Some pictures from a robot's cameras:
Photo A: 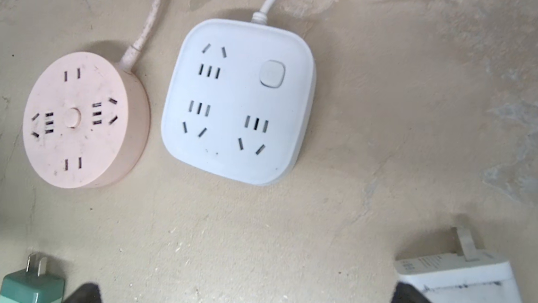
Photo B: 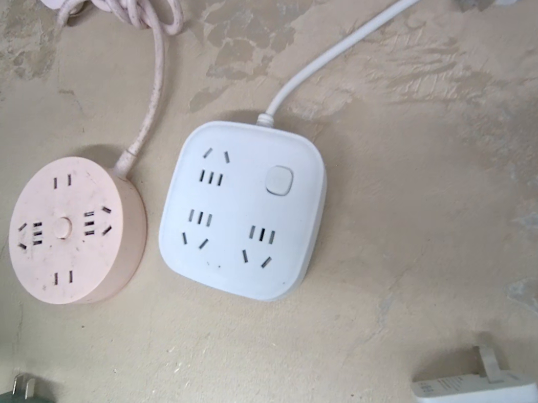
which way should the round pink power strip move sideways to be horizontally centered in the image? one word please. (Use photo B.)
Right

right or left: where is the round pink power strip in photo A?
Left

